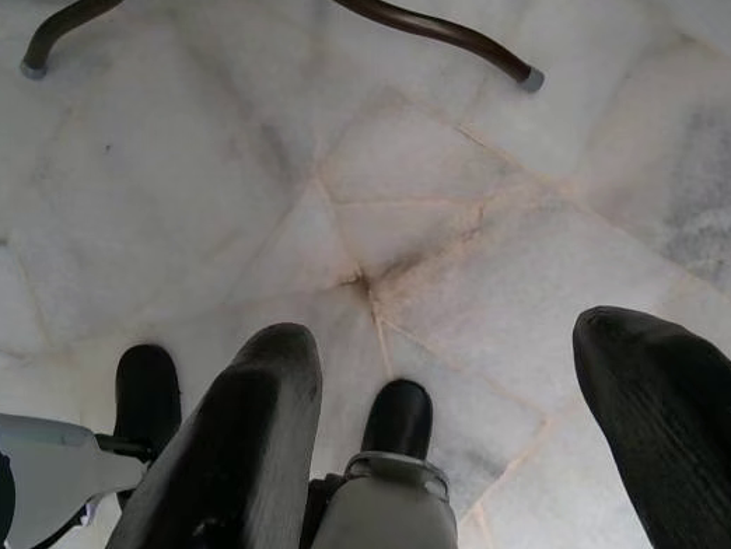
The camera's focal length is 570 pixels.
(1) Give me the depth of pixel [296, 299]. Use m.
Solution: 0.652 metres
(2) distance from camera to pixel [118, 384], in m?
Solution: 0.635 metres
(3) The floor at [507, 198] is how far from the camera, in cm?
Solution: 64.2 centimetres
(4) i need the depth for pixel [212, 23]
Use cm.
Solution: 70.4 centimetres
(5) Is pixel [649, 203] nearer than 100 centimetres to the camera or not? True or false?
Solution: True
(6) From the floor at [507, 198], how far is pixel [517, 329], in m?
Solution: 0.150 metres
